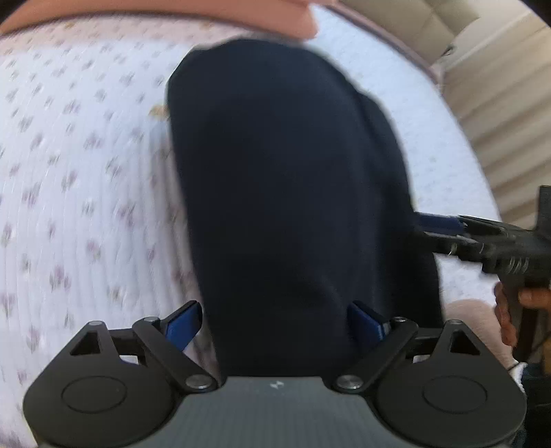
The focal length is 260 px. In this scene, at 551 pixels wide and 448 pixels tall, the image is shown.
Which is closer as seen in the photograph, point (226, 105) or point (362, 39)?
point (226, 105)

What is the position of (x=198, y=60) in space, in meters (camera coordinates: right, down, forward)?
(-0.053, -0.126, 0.138)

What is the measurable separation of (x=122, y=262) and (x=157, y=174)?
0.073 meters

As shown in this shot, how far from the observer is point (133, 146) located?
172 mm

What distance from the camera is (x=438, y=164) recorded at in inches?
19.16

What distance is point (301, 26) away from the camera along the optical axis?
1.032ft

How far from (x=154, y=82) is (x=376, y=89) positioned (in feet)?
1.492

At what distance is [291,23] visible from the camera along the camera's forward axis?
12.02 inches

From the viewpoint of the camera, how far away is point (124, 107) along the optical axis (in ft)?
0.576

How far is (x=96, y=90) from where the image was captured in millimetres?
163

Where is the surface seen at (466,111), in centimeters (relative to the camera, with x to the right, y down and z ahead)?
(122.7, -84.3, 114.7)

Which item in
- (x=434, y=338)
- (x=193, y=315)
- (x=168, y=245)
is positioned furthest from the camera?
(x=168, y=245)

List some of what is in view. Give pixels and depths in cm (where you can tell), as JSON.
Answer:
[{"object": "folded dark navy garment", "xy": [285, 192], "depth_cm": 13.0}, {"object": "beige padded headboard", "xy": [423, 20]}, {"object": "floral bedspread", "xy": [79, 179], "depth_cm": 14.3}]

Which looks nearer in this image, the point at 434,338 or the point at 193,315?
the point at 434,338

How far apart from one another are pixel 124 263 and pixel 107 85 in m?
0.176

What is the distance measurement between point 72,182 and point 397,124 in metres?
0.523

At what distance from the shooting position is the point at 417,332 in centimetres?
8.0

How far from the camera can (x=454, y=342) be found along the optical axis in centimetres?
7.2
